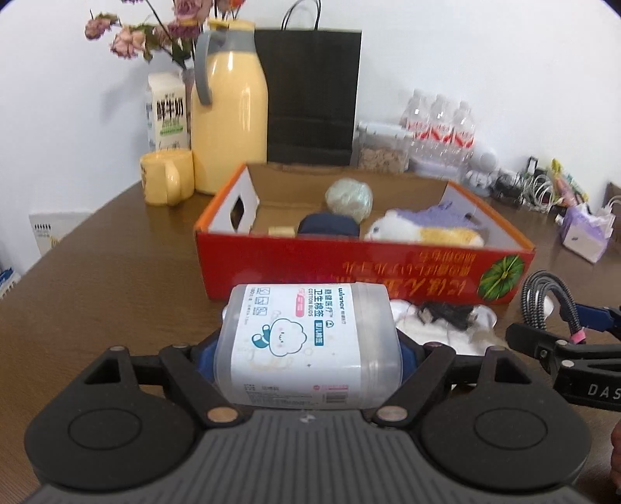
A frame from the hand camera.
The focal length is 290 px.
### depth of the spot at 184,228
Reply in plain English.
365 millimeters from the camera.

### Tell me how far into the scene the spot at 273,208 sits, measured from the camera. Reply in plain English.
424 millimeters.

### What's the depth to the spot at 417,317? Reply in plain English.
Estimated at 220 millimeters.

